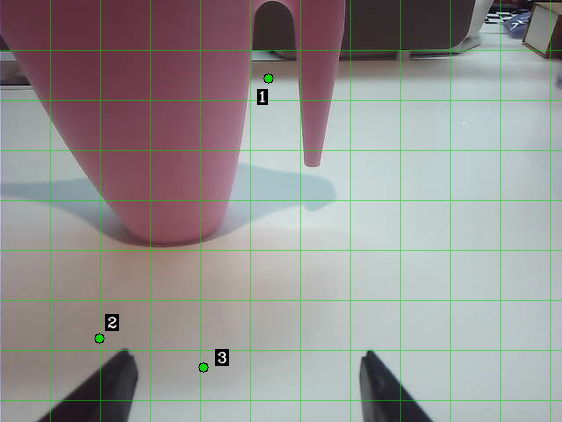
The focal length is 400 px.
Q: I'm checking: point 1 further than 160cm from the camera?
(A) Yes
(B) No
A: (B)
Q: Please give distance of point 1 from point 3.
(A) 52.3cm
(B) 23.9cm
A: (A)
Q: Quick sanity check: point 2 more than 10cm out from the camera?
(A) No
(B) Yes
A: (B)
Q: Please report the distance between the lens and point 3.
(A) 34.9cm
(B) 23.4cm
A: (B)
